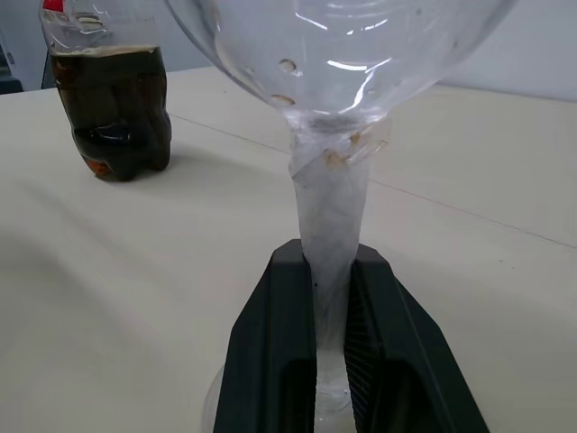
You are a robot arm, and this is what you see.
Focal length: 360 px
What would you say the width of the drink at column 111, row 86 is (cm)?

6.1 centimeters

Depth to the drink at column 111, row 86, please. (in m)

0.220 meters

